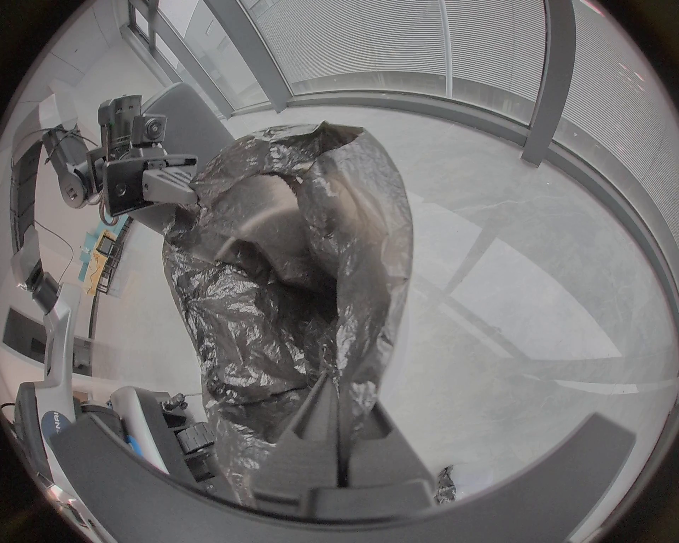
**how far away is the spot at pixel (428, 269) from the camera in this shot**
350 millimeters

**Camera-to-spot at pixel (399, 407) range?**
274 millimeters

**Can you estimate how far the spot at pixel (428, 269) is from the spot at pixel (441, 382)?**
217 millimeters

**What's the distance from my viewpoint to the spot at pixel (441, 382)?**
269 millimeters

